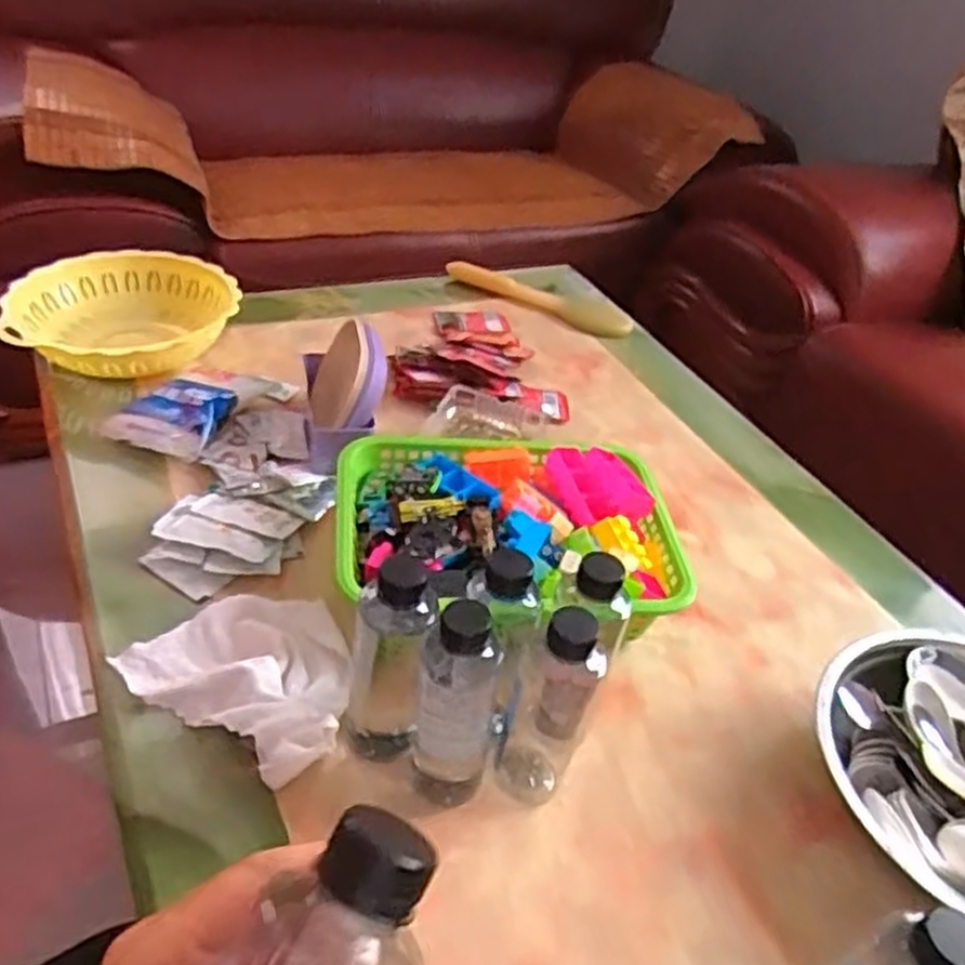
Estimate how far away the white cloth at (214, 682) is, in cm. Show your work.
Opposite edges: (107, 661), (349, 661)
Physical size ~ 18.8 cm
Size in pixels = 349 - 107 = 242 px
Focal length ~ 840 px
Depth = focal length * physical size / size in pixels = 840 * 18.8 / 242 = 65.3 cm
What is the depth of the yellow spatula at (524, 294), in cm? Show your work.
Opposite edges: (447, 274), (634, 329)
Physical size ~ 28.4 cm
Size in pixels = sqrt((634 - 447)**2 + (329 - 274)**2) = 195 px
Depth = focal length * physical size / size in pixels = 840 * 28.4 / 195 = 122.3 cm
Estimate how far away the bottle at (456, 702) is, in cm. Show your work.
Opposite edges: (468, 599), (442, 806)
Physical size ~ 14.2 cm
Size in pixels = sqrt((468 - 442)**2 + (806 - 599)**2) = 209 px
Depth = focal length * physical size / size in pixels = 840 * 14.2 / 209 = 57.1 cm
